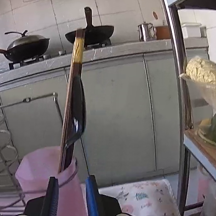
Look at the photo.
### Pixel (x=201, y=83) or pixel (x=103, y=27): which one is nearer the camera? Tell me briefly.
Depth-wise, of pixel (x=201, y=83) and pixel (x=103, y=27), the nearer is pixel (x=201, y=83).

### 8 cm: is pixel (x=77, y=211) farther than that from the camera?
yep

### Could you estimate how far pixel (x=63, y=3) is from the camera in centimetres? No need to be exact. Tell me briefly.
From where the picture was taken, pixel (x=63, y=3) is about 138 cm away.

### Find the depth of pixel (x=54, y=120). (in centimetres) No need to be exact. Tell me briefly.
Relative to the camera, pixel (x=54, y=120) sits at a depth of 101 cm.

